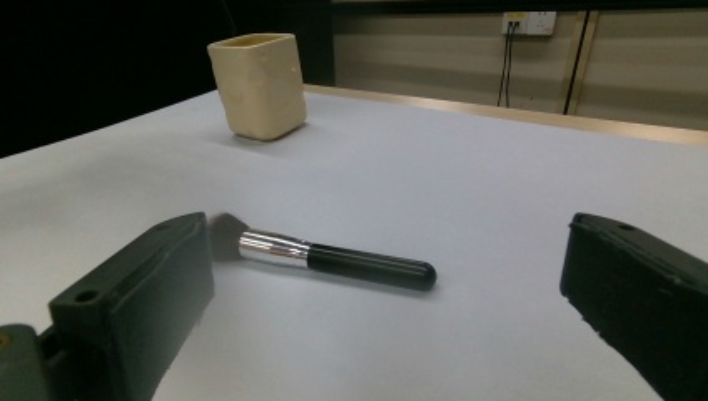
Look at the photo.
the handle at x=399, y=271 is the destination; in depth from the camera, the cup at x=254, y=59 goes closer
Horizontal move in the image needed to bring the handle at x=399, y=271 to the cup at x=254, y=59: left.
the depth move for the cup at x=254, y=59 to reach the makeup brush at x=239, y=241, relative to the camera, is closer
